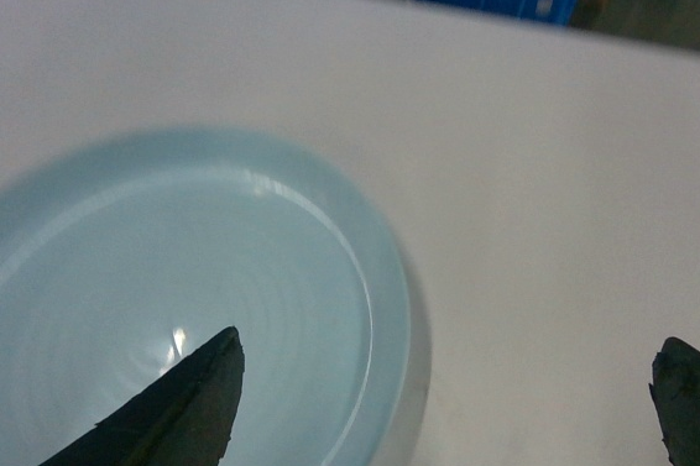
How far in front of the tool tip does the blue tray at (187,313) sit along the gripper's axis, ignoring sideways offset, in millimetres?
76 millimetres
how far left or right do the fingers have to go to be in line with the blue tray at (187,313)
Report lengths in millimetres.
left by 95 millimetres
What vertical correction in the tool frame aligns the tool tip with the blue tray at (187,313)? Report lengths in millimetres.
down by 55 millimetres
